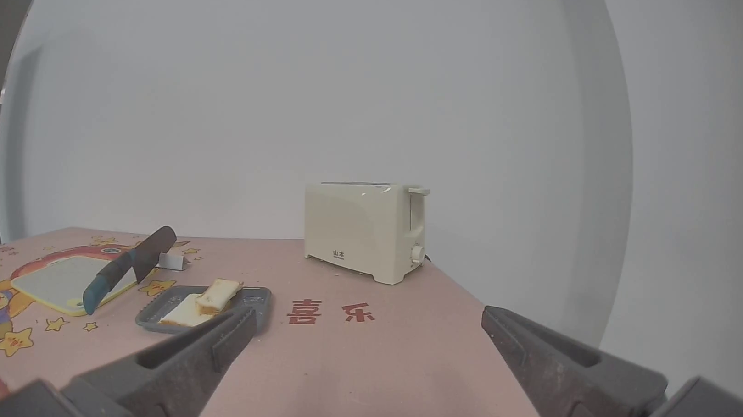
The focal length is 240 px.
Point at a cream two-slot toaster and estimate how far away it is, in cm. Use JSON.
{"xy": [366, 228], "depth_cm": 38.7}
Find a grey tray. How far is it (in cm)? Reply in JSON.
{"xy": [256, 299], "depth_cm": 29.4}
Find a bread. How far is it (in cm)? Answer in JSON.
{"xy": [213, 301], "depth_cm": 23.9}
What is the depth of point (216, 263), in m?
0.41
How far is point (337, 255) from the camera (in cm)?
42.5
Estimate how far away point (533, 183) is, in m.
0.77
